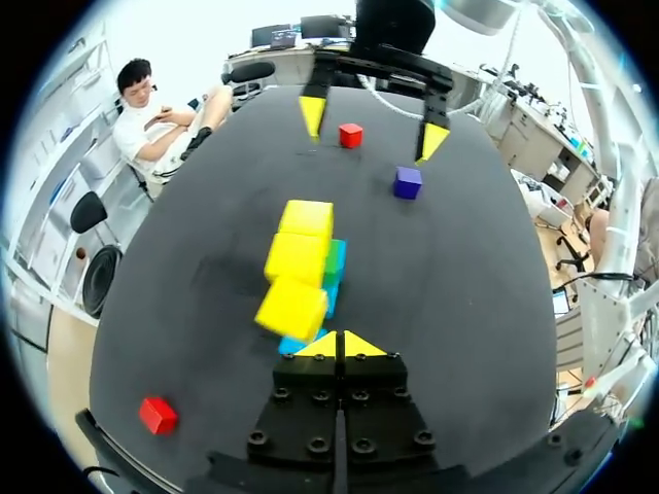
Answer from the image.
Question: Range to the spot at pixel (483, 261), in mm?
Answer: Approx. 237 mm.

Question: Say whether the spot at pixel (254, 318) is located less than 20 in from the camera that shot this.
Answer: Yes.

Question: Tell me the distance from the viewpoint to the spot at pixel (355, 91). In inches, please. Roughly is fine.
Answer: Approx. 20 in.

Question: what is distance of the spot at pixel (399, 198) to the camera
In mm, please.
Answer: Approx. 284 mm.

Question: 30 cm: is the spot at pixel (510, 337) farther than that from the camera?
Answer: No.

